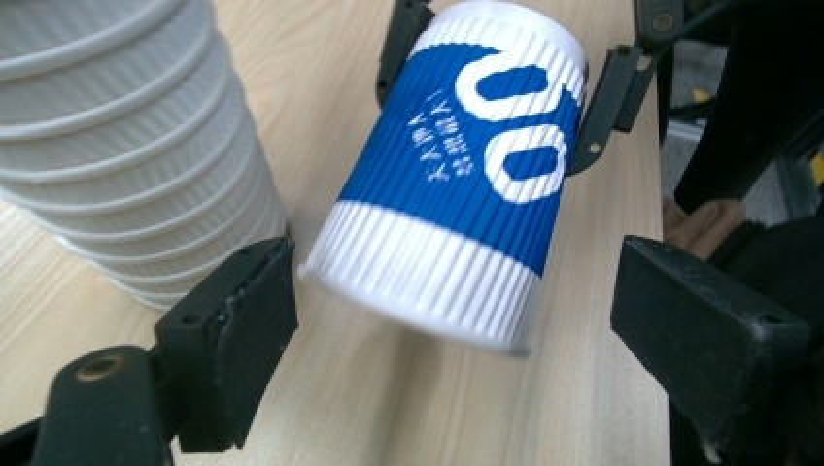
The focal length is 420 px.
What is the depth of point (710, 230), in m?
0.28
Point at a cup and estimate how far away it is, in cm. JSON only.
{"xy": [430, 249], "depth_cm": 10.1}
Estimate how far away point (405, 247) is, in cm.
10.2
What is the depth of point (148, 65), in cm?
10.0
